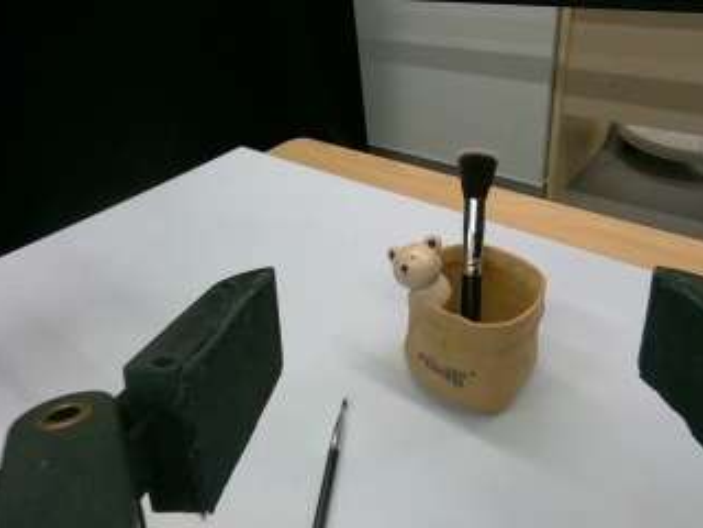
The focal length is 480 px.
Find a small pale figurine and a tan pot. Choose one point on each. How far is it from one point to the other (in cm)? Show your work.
Small pale figurine: at (414, 258), depth ≈ 25.2 cm
Tan pot: at (469, 357), depth ≈ 25.9 cm
Offset across the image ≈ 6.1 cm
Depth offset = 25.9 - 25.2 = 0.7 cm
Distance = √(offset across the image² + depth offset²) = √(6.1² + 0.7²) = 6.1 cm
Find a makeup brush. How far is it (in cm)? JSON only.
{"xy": [475, 159], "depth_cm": 28.2}
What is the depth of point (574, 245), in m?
0.452
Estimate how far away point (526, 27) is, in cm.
136.2
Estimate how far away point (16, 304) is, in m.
0.406
